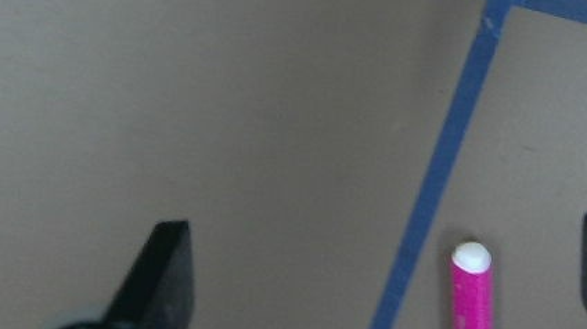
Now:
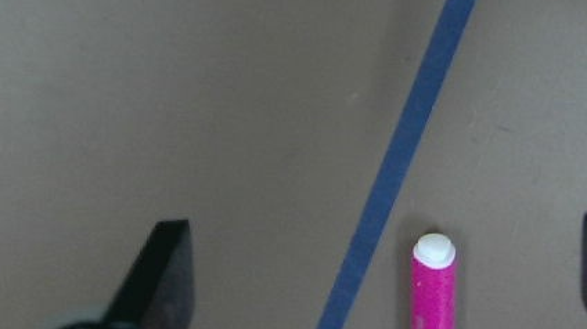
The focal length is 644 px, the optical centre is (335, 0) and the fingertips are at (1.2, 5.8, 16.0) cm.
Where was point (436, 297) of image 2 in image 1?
[474, 299]
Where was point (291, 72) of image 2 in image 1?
[340, 106]
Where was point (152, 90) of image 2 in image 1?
[221, 126]
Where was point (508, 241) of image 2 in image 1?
[537, 247]
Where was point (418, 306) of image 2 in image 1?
[459, 307]
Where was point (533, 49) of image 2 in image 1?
[552, 77]
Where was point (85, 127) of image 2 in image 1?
[164, 160]
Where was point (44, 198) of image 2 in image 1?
[130, 221]
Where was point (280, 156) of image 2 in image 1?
[333, 179]
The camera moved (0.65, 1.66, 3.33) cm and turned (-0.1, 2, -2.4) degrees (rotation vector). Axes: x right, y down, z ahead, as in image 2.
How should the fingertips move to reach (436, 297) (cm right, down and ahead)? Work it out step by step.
Same point in image 1: (474, 299)
Lens distortion: small
Corrected for the turn = (474, 299) rotated by (0.1, -2, 2.4) degrees = (438, 301)
Parallax in y = 301 - 297 = 4 px, too small to triangulate
Depth by eye ≈ 23.3 cm
Right of the camera = (x - centre x) · depth / focal length = (436 - 335) · 23.3 / 644 = 3.7 cm
Down from the camera = (y - centre y) · depth / focal length = (297 - 0) · 23.3 / 644 = 10.7 cm
Offset = (right, down, depth) - fingertips = (3.7, 10.7, 23.3) - (1.2, 5.8, 16.0) = (2.5, 4.9, 7.3) cm
Between the fingers? no
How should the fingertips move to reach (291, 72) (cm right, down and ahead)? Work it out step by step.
Same point in image 1: (340, 106)
Lens distortion: small
Corrected for the turn = (340, 106) rotated by (0.1, -2, 2.4) degrees = (313, 105)
Parallax in y = 105 - 72 = 33 px
Pixels from centre = 105 - 0 = 105 px
Depth = (focal length · move down - pixels from centre · move ahead) / parallax = (644 · 1.66 - 105 · 3.33) / 33 = (1069.04 - 349.65) / 33 = 719.39 / 33 = 21.8 cm
Right of the camera = (x - centre x) · depth / focal length = (291 - 335) · 21.8 / 644 = -1.5 cm
Down from the camera = (y - centre y) · depth / focal length = (72 - 0) · 21.8 / 644 = 2.4 cm
Offset = (right, down, depth) - fingertips = (-1.5, 2.4, 21.8) - (1.2, 5.8, 16.0) = (-2.7, -3.4, 5.8) cm
Between the fingers? no
